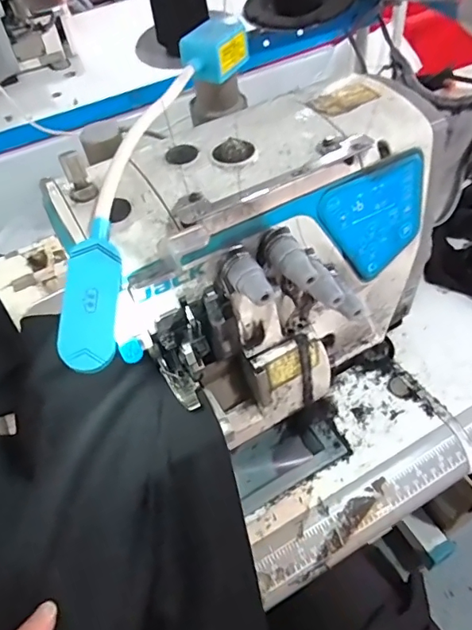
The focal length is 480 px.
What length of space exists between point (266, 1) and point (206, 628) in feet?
2.062

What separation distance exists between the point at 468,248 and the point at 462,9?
0.244 meters

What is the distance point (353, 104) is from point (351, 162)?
0.181ft

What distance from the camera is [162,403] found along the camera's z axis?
0.372 metres

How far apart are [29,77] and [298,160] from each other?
93.5 centimetres

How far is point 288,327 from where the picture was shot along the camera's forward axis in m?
0.405

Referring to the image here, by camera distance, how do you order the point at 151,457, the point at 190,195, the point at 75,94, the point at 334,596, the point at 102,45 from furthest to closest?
the point at 102,45 → the point at 75,94 → the point at 334,596 → the point at 151,457 → the point at 190,195

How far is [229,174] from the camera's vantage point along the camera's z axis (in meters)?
0.328

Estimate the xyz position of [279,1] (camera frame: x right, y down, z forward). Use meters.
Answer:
(0.049, -0.355, 0.548)

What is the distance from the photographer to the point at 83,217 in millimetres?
313

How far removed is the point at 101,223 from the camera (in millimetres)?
288

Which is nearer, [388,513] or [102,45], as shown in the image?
[388,513]

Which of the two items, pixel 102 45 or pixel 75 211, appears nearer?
pixel 75 211

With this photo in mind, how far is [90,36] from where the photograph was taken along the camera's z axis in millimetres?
1139

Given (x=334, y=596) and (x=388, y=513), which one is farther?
(x=334, y=596)

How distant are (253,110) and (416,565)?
1039 mm

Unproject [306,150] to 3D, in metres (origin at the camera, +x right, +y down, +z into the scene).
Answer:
(0.050, -0.116, 0.340)

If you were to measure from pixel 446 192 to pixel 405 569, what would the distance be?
864mm

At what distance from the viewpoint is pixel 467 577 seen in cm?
104.7

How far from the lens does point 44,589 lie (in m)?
0.308

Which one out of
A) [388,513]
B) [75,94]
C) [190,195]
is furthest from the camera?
[75,94]

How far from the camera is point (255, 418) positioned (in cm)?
43.4

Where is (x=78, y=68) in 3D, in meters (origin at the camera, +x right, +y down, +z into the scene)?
(-0.336, -0.525, 1.028)
